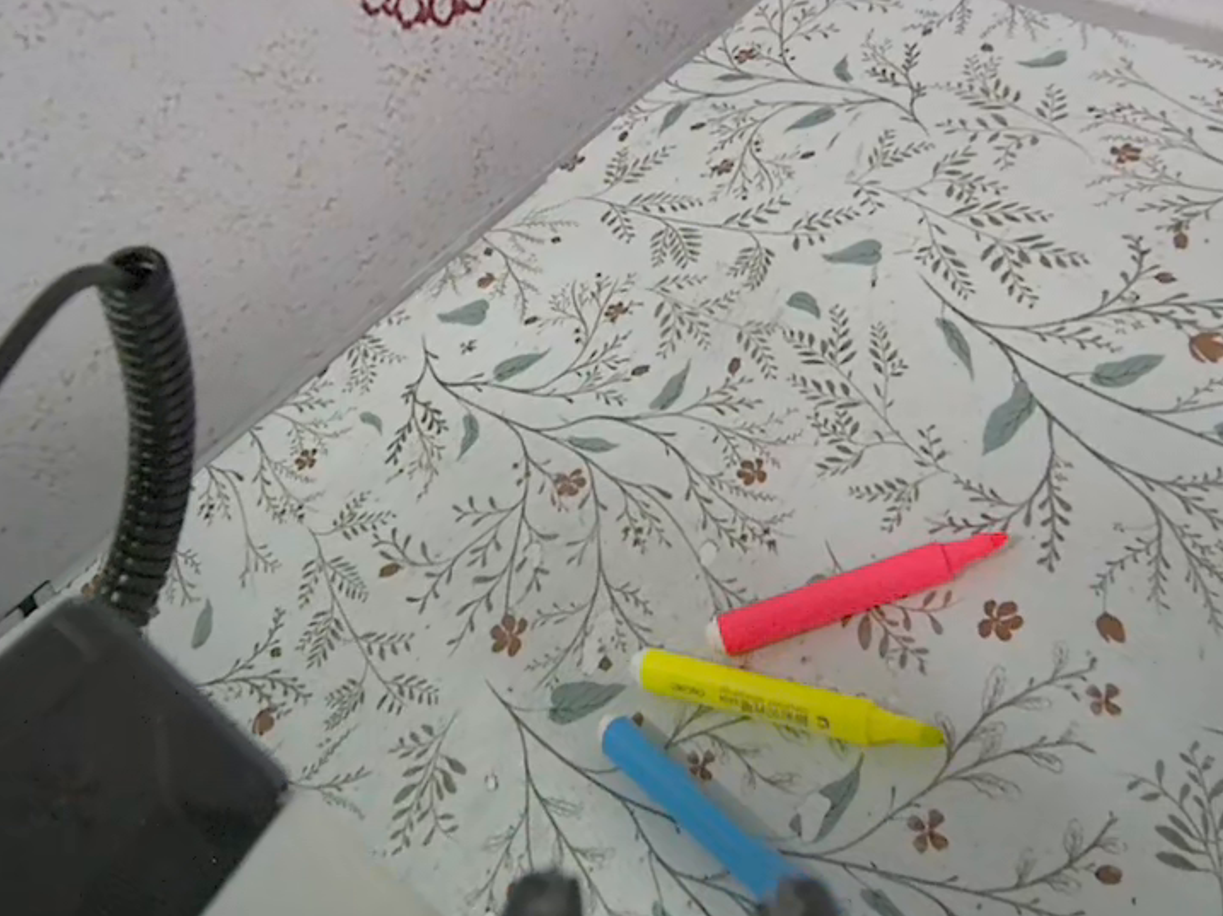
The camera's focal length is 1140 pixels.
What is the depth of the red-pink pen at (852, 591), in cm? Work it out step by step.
Actual span ≈ 11.9 cm
Edges: (716, 638), (1007, 540)
Apparent span = √((1007 - 716)² + (638 - 540)²) = 307 px
Depth = focal length × actual span / apparent span = 1140 × 11.9 / 307 = 44.2 cm
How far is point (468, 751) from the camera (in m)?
0.466
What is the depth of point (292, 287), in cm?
72.2
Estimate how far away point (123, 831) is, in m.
0.087
